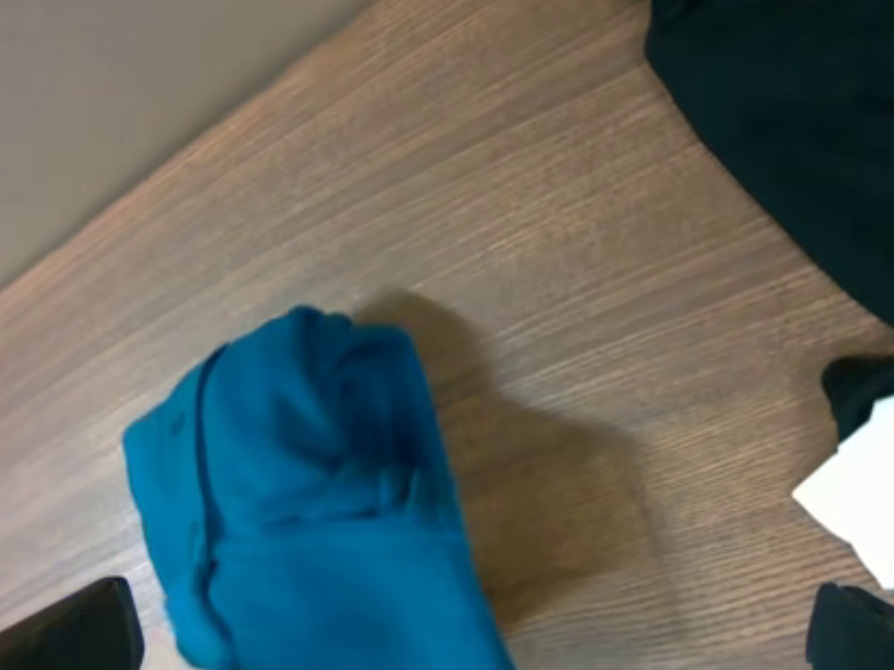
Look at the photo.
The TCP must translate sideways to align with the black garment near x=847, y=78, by 143 mm to the right.
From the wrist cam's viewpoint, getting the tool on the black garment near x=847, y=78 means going up.
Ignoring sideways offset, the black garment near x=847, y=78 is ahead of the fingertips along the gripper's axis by 231 mm.
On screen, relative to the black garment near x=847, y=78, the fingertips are lower.
